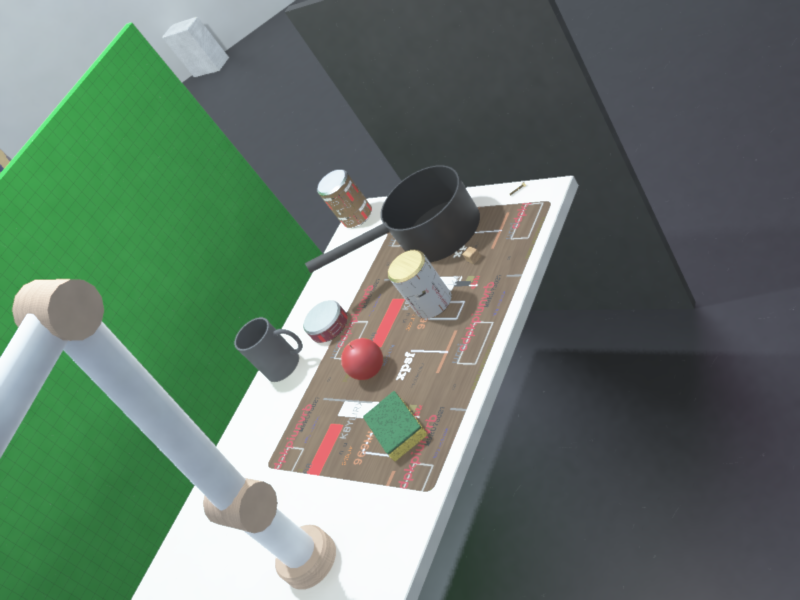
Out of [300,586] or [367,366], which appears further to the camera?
[367,366]

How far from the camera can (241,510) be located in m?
1.237

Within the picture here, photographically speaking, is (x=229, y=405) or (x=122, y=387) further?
(x=229, y=405)

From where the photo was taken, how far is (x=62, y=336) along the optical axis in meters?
1.030

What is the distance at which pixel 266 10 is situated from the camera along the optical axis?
4788 millimetres

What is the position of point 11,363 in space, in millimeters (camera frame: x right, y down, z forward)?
(-433, 71, 1010)

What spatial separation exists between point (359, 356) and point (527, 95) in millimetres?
645

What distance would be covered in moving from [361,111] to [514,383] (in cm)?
77.1

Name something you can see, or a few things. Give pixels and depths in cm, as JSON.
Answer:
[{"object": "can", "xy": [325, 321], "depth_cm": 171.8}]

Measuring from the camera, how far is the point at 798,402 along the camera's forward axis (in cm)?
184.3

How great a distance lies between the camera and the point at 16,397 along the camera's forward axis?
1.002m

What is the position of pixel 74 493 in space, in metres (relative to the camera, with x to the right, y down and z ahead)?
(-0.618, 0.368, 1.720)

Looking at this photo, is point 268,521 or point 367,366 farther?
point 367,366

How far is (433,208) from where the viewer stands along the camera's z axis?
1.833m

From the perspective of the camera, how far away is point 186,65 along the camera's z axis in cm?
475.8

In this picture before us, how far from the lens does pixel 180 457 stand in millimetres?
1187

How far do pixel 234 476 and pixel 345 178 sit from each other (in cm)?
81.2

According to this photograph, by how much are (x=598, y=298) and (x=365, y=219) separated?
669 mm
